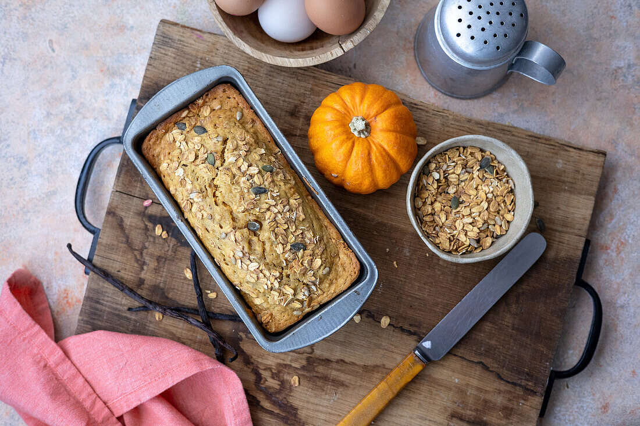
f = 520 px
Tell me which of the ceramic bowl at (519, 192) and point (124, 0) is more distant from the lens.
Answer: Point (124, 0).
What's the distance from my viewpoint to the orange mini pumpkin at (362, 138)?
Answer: Around 45.5 cm.
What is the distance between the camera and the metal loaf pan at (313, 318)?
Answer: Around 43.3 cm.
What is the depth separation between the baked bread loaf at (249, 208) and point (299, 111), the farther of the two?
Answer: Around 7.9 cm.
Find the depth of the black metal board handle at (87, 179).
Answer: Around 53.4 cm.
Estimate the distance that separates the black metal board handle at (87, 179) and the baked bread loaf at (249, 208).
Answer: Around 20.9 cm.
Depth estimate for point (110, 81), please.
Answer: Around 57.6 cm.
